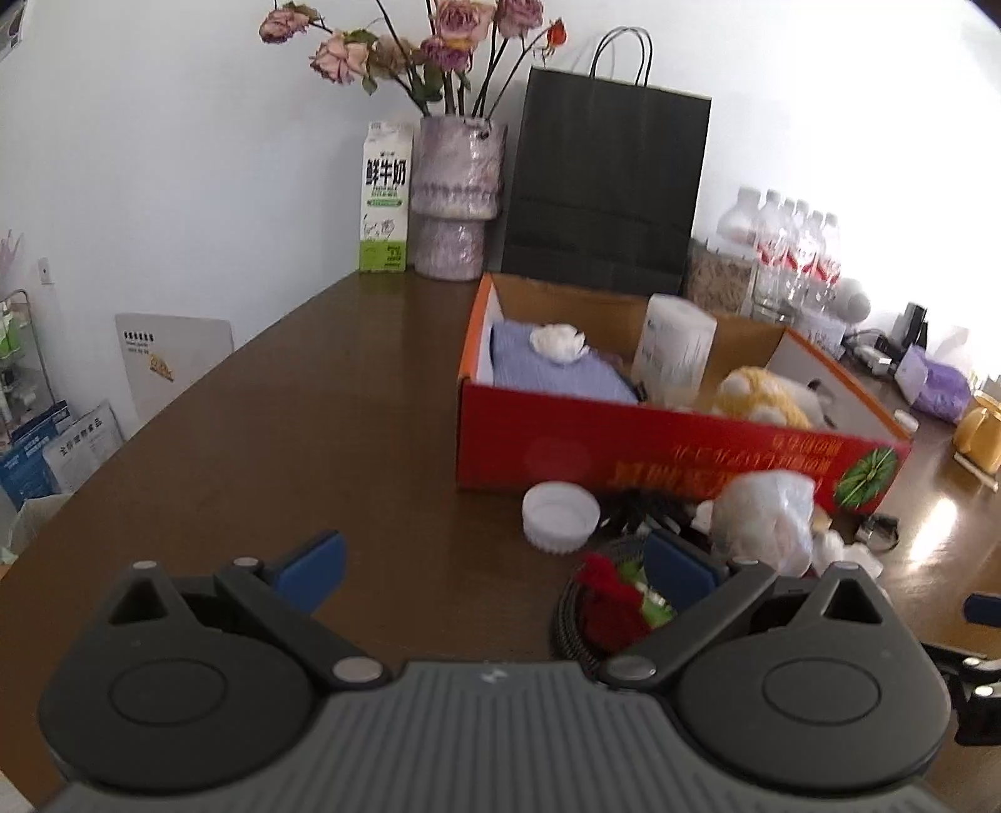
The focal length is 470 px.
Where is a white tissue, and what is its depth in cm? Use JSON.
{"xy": [561, 343], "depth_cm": 32.8}
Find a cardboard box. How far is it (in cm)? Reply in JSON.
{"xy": [519, 441], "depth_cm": 24.7}
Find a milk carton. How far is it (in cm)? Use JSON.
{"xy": [391, 142], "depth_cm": 58.2}
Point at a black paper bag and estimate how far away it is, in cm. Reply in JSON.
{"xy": [610, 156], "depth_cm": 54.5}
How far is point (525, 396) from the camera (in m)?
0.232
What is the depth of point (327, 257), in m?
0.774
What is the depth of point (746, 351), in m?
0.447
